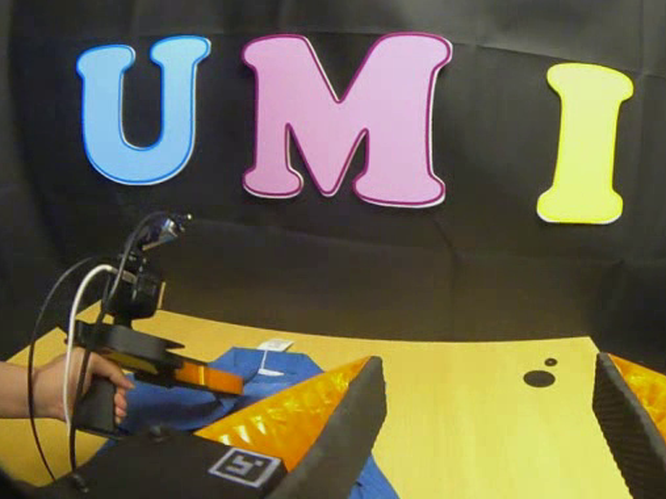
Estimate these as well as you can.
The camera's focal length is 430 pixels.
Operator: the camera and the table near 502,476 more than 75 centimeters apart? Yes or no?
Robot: No.
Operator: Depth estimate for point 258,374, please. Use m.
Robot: 0.683 meters.
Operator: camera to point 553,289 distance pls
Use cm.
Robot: 69.4 centimeters.
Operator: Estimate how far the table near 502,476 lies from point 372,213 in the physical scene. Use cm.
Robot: 49.1 centimeters.
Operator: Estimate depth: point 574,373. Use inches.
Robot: 24.2 inches.
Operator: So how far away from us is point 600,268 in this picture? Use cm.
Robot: 65.5 centimeters.
